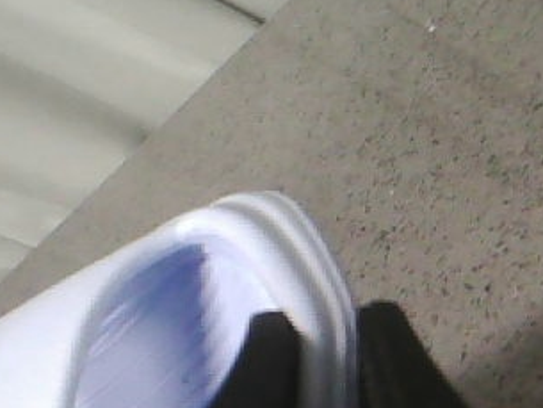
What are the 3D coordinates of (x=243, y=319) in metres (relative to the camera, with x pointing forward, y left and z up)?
(0.166, 0.005, -0.021)

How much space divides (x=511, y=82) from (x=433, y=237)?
0.261 feet

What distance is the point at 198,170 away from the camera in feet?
2.090

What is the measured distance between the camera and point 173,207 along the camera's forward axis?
647 mm

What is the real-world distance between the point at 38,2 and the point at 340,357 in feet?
1.922

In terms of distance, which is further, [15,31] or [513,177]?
[15,31]

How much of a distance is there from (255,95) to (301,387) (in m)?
0.523

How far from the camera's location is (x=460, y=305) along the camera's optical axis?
36.6 cm

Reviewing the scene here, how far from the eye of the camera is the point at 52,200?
31.65 inches

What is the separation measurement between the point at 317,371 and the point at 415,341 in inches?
0.53

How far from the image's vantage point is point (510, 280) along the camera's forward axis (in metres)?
0.348

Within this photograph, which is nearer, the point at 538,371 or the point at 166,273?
the point at 166,273

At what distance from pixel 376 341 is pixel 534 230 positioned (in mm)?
262

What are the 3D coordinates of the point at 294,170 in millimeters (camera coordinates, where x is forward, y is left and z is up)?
(522, -14, 20)

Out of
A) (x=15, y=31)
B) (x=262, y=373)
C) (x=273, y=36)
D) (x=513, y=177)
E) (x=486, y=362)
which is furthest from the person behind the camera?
(x=15, y=31)

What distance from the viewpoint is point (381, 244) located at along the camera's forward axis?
0.425 meters

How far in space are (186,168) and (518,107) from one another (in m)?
0.327

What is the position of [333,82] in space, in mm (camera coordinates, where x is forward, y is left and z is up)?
(524, -38, 73)

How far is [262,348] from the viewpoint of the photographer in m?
0.103

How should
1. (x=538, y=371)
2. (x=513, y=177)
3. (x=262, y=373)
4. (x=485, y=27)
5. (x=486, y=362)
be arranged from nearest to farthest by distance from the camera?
(x=262, y=373), (x=538, y=371), (x=486, y=362), (x=513, y=177), (x=485, y=27)

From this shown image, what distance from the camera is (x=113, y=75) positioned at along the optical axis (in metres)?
0.707

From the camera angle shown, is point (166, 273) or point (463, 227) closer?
point (166, 273)

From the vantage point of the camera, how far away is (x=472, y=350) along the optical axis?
1.153ft
